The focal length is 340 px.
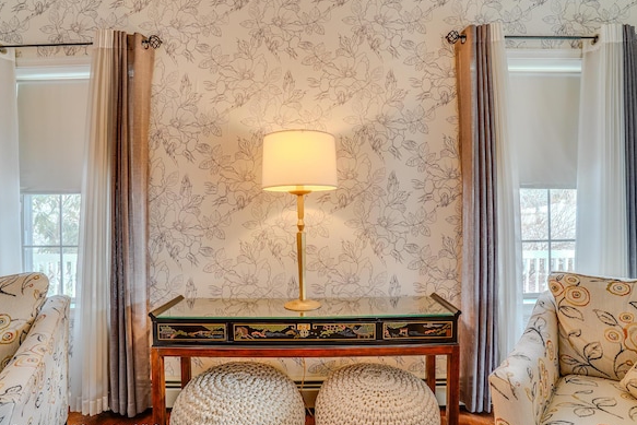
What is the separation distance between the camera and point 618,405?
1.15 metres

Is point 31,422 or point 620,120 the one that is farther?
point 620,120

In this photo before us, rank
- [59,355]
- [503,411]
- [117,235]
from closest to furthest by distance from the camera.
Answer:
[503,411], [59,355], [117,235]

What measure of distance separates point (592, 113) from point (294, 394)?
7.15 feet

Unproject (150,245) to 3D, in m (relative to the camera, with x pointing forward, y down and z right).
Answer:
(1.94, 0.19, -0.98)

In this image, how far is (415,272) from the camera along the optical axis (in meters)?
1.93

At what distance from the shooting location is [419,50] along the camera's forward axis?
194 cm

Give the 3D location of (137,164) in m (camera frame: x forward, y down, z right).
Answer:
(1.83, -0.26, -0.99)

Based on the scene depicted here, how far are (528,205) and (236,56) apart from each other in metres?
1.98

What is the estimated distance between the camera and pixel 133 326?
1.79 m

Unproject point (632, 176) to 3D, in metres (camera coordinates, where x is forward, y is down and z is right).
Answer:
(1.87, -0.20, 1.73)

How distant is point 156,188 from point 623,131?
104 inches

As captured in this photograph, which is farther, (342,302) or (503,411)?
(342,302)

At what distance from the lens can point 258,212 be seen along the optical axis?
6.34ft

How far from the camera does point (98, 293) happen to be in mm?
1804

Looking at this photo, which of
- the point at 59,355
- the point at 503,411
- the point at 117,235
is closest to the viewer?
the point at 503,411

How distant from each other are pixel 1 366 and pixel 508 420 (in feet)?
6.33

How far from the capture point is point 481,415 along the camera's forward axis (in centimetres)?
181

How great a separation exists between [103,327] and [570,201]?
9.30ft

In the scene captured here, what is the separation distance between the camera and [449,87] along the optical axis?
1939 mm

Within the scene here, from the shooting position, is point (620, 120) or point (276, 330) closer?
point (276, 330)

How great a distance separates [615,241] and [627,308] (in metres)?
0.69

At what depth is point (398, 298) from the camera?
1.80 m
